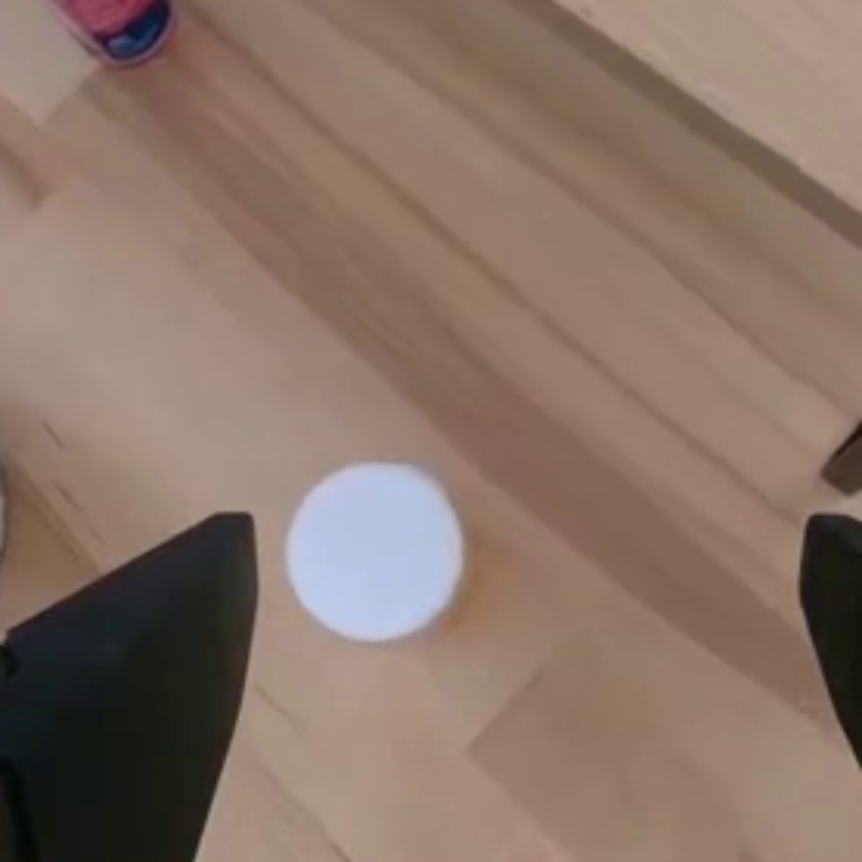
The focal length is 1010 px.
width of the white-capped bottle near column 376, row 553? About 46 mm
